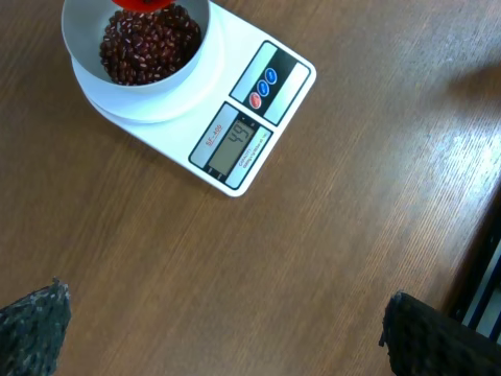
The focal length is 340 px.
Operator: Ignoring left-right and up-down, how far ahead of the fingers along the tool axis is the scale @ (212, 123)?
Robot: 0.246 metres
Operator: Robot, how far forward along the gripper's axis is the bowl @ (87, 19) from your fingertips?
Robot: 0.258 metres
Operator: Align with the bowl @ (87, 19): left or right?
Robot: left
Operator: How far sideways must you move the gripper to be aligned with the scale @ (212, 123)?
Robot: left by 0.019 metres
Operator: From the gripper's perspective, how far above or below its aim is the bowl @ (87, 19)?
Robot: up by 0.076 metres
